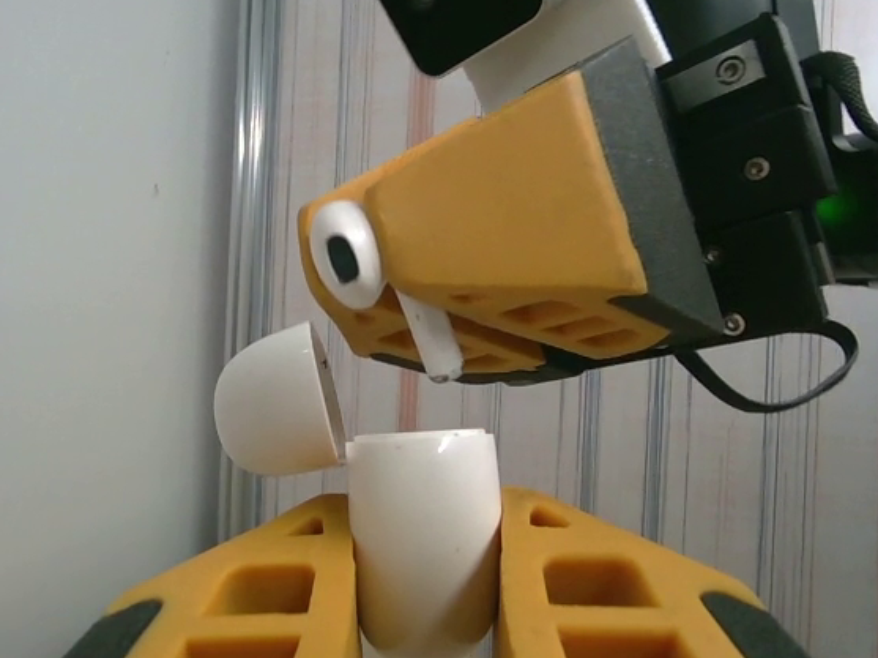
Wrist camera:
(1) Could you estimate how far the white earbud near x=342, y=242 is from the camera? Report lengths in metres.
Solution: about 0.089 meters
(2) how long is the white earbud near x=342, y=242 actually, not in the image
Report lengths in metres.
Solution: about 0.016 meters
